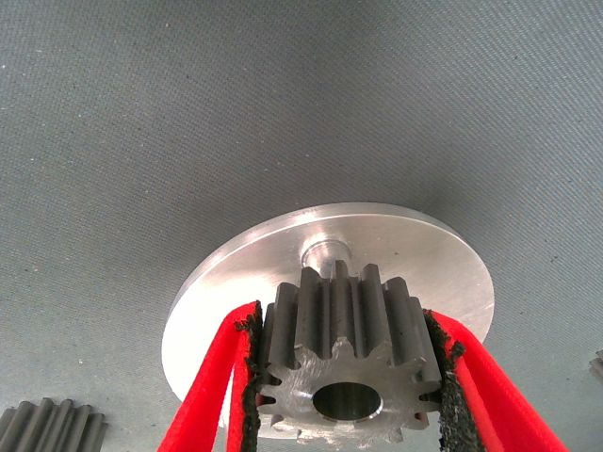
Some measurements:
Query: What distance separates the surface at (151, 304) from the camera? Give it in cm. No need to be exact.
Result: 13 centimeters.
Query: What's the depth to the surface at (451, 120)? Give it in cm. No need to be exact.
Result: It's roughly 11 centimeters from the lens.
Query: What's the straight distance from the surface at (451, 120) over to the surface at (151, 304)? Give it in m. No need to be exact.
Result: Somewhere around 0.12 meters.
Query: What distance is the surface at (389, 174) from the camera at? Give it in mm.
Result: 116 millimeters from the camera.
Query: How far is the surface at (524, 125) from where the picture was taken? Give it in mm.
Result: Somewhere near 113 millimeters.
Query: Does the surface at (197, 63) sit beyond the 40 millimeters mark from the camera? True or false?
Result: True
